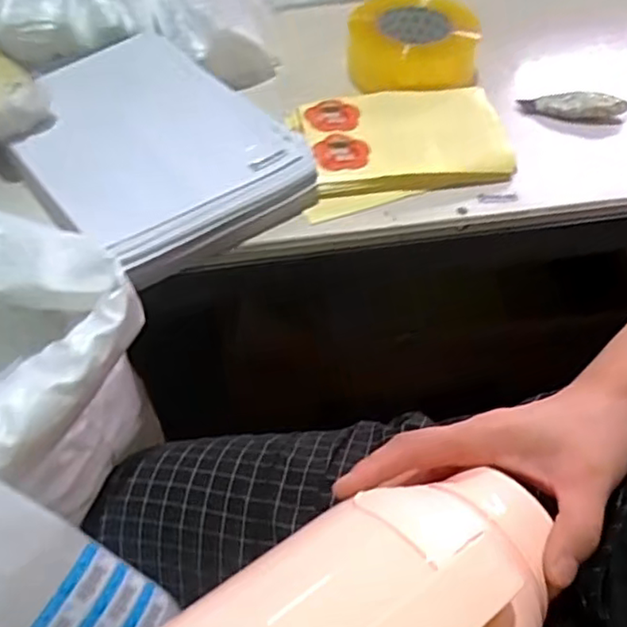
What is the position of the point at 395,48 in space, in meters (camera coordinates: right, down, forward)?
(0.087, -0.274, 0.728)

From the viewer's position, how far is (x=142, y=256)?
52.6cm

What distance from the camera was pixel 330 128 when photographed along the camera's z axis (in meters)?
0.660

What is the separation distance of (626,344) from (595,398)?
2.04 inches

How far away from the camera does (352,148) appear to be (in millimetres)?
639

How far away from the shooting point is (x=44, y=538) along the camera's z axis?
36.2cm

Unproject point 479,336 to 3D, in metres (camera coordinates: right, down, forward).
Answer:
(0.225, 0.035, 0.863)

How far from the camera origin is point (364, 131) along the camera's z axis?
2.158 feet

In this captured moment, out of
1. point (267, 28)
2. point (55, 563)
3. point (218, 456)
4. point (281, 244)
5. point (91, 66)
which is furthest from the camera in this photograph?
point (267, 28)

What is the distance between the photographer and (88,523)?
0.448 meters

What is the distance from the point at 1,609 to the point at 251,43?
614 mm

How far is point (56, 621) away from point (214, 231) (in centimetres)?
32.6

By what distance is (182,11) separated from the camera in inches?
29.29

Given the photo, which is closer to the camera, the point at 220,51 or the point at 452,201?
the point at 452,201

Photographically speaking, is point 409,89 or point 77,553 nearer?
point 77,553

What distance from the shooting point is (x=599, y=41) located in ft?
2.975

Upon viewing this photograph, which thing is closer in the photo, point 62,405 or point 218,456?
point 62,405

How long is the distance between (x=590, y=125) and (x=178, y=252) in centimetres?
44.5

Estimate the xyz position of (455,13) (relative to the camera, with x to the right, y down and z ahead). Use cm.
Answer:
(15.7, -32.4, 76.4)

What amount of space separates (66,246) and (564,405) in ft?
1.184

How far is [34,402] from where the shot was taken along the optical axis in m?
0.386

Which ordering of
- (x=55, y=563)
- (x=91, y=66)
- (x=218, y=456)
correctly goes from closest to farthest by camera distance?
(x=55, y=563) → (x=218, y=456) → (x=91, y=66)

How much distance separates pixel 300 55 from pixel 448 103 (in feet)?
0.638
